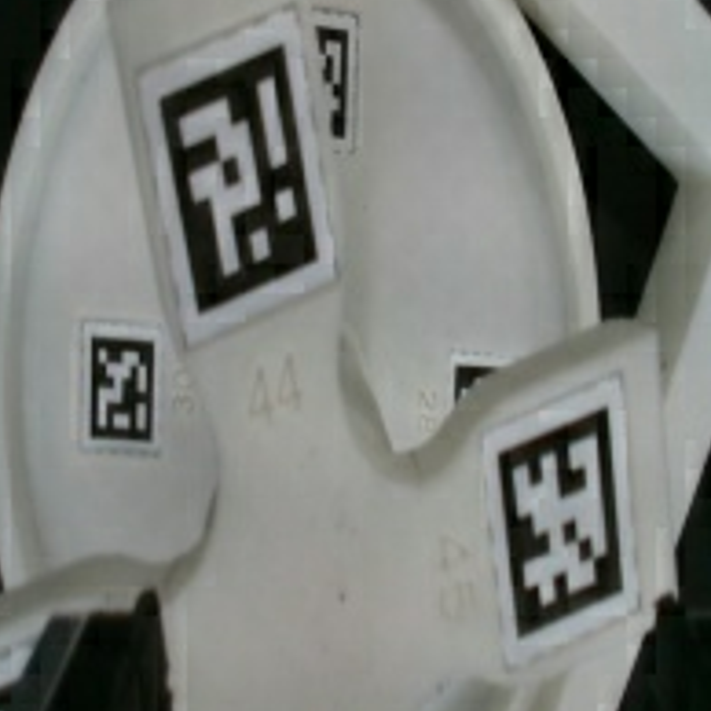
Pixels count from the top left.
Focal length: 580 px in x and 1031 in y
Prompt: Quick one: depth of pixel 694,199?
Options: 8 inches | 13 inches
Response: 8 inches

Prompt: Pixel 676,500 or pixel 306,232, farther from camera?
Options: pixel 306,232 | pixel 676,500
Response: pixel 676,500

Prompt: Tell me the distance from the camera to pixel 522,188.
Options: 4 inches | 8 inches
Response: 8 inches

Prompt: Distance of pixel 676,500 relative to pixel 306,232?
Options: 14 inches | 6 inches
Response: 6 inches

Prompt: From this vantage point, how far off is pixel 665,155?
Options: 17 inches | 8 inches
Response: 8 inches

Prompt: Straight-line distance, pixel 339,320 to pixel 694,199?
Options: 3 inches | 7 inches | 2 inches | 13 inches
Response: 7 inches

